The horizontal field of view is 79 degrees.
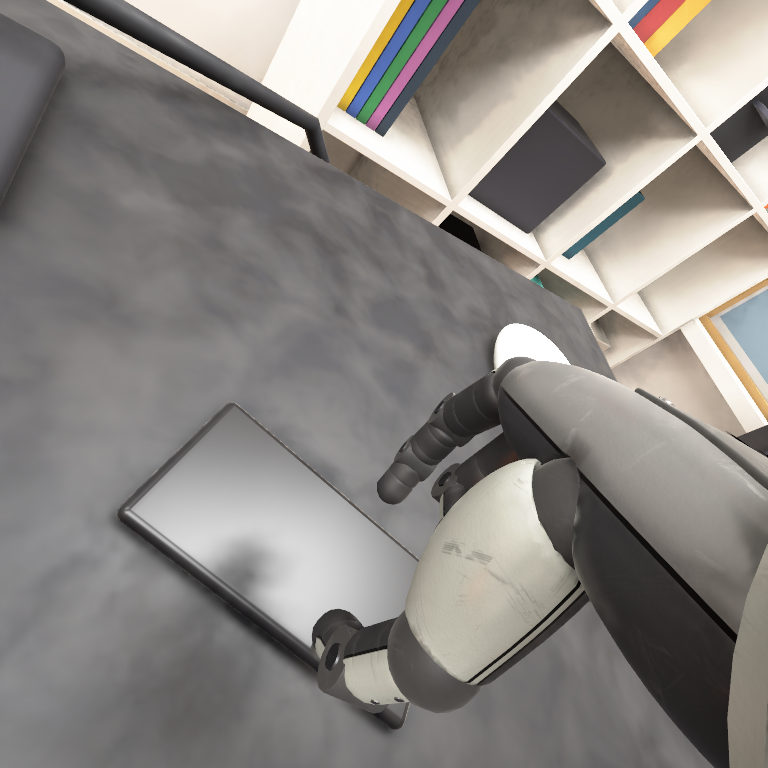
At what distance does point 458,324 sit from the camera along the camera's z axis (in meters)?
0.401

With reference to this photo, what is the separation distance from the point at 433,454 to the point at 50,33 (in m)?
0.341

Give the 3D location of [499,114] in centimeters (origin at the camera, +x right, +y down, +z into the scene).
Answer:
(28.0, -65.3, 112.7)

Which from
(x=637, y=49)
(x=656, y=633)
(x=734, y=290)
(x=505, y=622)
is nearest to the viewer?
(x=656, y=633)

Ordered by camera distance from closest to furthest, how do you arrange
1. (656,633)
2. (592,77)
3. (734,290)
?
(656,633), (592,77), (734,290)

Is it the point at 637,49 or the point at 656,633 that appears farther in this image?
the point at 637,49

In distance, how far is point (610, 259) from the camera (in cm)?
171.8

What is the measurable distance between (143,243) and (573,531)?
0.811ft

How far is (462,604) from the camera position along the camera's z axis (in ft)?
0.246

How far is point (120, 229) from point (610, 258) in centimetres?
181.4

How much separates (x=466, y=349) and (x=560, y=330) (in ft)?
0.705

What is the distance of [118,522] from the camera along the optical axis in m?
0.167

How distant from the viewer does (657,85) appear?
42.12 inches

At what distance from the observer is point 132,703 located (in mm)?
144

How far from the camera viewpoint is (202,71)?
0.310m

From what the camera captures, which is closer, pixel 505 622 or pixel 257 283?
pixel 505 622

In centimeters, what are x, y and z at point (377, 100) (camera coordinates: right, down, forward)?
(-1.5, -64.7, 106.3)

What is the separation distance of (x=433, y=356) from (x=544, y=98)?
95.2 cm

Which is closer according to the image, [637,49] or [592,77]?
[637,49]

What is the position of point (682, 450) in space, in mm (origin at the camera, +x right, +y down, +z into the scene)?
(41, 9, 63)

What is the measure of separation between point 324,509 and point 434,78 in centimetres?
156.1

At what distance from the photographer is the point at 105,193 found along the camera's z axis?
0.791ft

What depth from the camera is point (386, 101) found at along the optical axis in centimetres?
106.7
